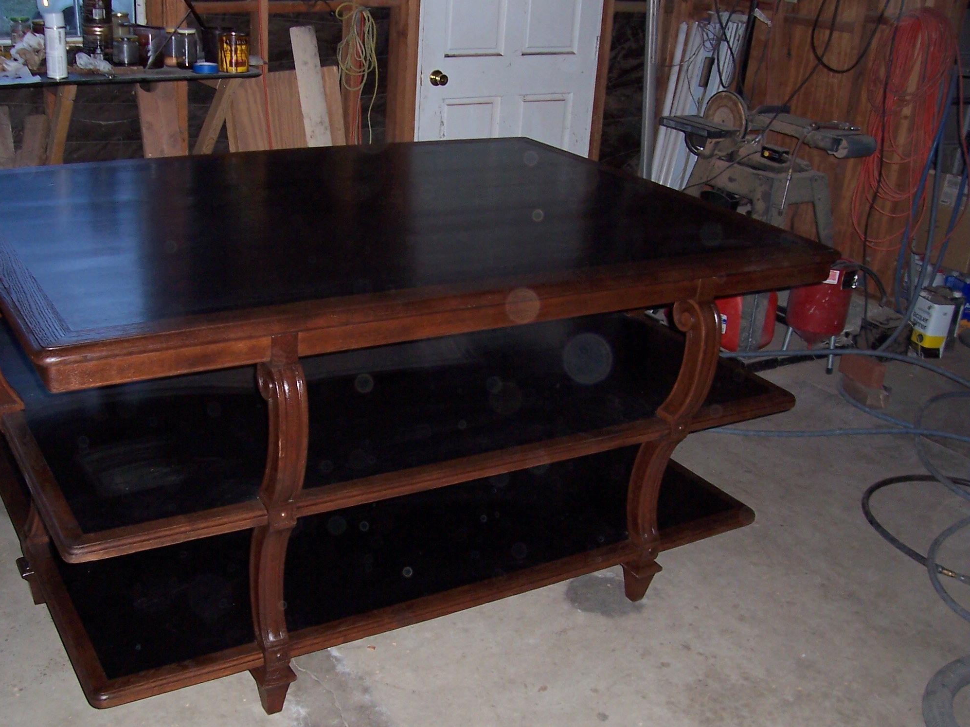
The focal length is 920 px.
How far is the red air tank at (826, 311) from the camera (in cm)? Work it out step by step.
Opposite edges: (832, 267), (831, 336)
True span ≈ 25.8 cm
Span in the image = √((832 − 831)² + (336 − 267)²) = 69 px
Depth = focal length × true span / span in the image = 920 × 25.8 / 69 = 344.0 cm
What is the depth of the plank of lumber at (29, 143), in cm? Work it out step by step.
Opposite edges: (35, 114), (28, 166)
True span ≈ 18.8 cm
Span in the image = √((35 − 28)² + (166 − 114)²) = 52 px
Depth = focal length × true span / span in the image = 920 × 18.8 / 52 = 332.6 cm
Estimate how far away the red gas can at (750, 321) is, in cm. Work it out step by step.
Opposite edges: (715, 304), (777, 304)
True span ≈ 24.1 cm
Span in the image = 777 − 715 = 62 px
Depth = focal length × true span / span in the image = 920 × 24.1 / 62 = 357.6 cm
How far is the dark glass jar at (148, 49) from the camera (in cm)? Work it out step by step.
Opposite edges: (150, 25), (150, 68)
True span ≈ 14.9 cm
Span in the image = 68 − 25 = 43 px
Depth = focal length × true span / span in the image = 920 × 14.9 / 43 = 318.8 cm
